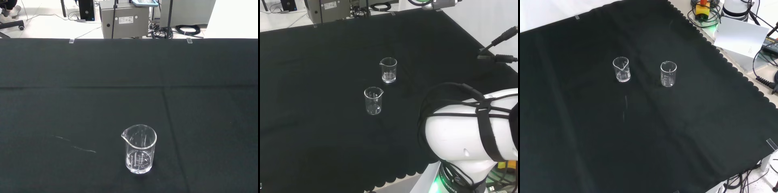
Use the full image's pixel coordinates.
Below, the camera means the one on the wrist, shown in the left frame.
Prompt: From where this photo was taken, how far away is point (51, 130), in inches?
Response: 25.8in

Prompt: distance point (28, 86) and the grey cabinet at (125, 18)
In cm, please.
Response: 136.5cm

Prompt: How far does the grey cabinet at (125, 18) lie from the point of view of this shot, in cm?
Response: 198.9cm

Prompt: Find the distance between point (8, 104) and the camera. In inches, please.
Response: 28.8in

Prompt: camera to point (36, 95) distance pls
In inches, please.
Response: 30.1in

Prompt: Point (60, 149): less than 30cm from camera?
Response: No

